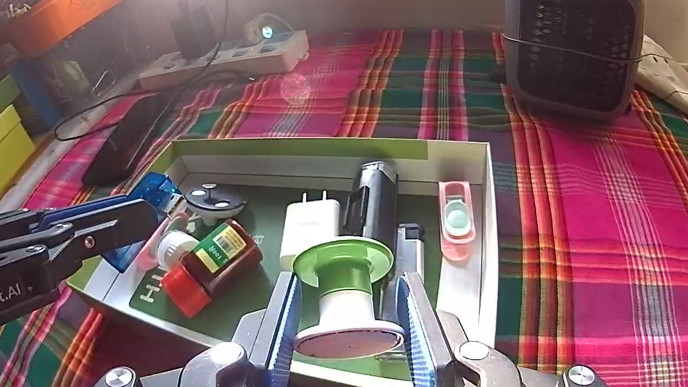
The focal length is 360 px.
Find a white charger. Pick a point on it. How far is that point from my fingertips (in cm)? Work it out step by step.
Where the fingertips would meet: pixel (348, 291), depth ~ 12.9 cm
White charger: pixel (312, 222), depth ~ 20.4 cm
Forward = object depth - fingertip depth = 20.4 - 12.9 = 7.5 cm
Right of the fingertips ~ -1.9 cm
Down from the fingertips ~ -1.9 cm
Distance = sqrt(forward**2 + right**2 + down**2) = sqrt(7.5**2 + (-1.9)**2 + (-1.9)**2) = 8.0 cm
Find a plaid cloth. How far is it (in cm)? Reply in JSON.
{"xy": [635, 270], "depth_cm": 16.0}
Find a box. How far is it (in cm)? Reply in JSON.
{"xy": [283, 169], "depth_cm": 26.0}
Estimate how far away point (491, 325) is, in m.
0.131
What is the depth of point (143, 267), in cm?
22.0
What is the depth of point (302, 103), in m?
0.347
